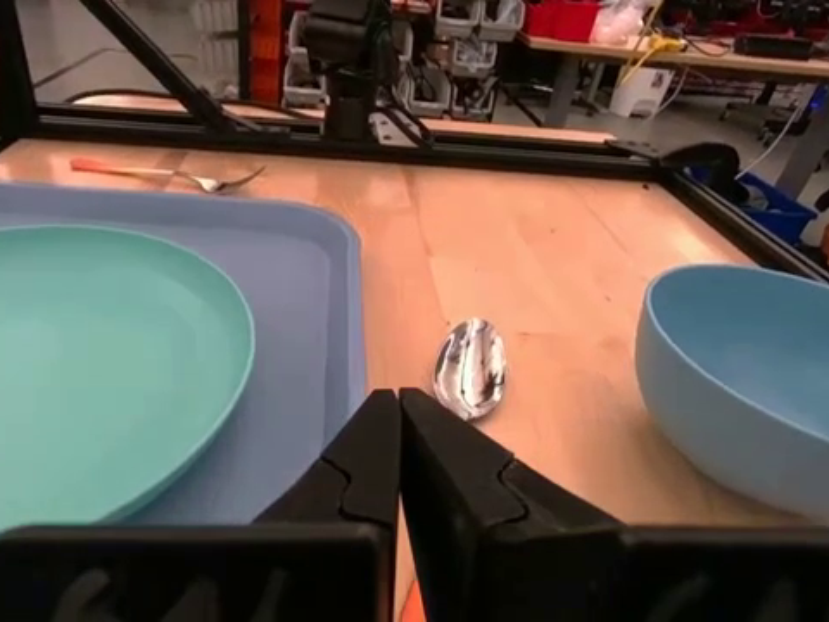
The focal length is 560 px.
Looking at this frame, how far are the fingertips from the spoon at (468, 374) (cm)?
Answer: 21.2
